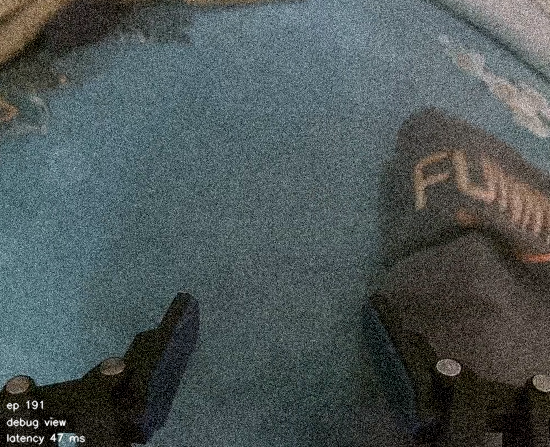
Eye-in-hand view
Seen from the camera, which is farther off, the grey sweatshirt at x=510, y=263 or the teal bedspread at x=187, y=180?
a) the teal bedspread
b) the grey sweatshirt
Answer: a
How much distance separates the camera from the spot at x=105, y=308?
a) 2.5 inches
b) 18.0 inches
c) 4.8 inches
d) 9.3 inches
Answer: c
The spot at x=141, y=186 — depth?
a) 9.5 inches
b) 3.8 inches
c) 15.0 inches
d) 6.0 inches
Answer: d
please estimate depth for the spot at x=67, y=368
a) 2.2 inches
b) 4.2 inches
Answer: b
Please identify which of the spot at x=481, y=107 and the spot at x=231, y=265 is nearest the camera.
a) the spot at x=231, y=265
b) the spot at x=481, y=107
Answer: a
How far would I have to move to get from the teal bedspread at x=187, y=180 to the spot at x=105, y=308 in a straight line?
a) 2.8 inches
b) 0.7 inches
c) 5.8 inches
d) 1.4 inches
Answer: a
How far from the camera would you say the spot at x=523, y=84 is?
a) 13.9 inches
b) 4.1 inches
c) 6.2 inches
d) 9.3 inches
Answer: a
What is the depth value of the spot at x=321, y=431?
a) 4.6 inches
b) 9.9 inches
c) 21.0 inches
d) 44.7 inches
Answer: a
